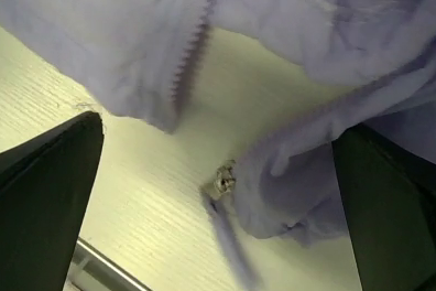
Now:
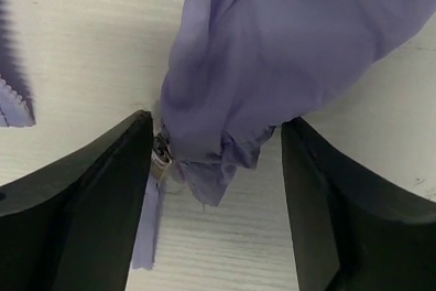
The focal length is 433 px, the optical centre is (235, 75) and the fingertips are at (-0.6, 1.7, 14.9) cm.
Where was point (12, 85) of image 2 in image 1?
[173, 101]
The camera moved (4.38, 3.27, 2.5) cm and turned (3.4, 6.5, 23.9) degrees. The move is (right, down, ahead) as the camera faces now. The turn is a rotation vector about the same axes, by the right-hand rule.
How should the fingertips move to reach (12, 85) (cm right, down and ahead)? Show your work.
Same point in image 1: (173, 101)
Lens distortion: small
Without the rotation = (173, 101) rotated by (-3.4, -6.5, -23.9) degrees = (144, 161)
Parallax in x = 144 − 12 = 132 px
Pixels from centre = 144 − 235 = -91 px
Depth = (focal length × move right − pixels from centre × move ahead) / parallax = (433 × 4.38 − (-91) × 2.5) / 132 = (1896.54 − (-227.5)) / 132 = 2124.04 / 132 = 16.1 cm
Right of the camera = (x − centre x) × depth / focal length = (12 − 235) × 16.1 / 433 = -8.3 cm
Down from the camera = (y − centre y) × depth / focal length = (85 − 75) × 16.1 / 433 = 0.4 cm
Offset = (right, down, depth) − fingertips = (-8.3, 0.4, 16.1) − (-0.6, 1.7, 14.9) = (-7.7, -1.3, 1.2) cm
Between the fingers? no
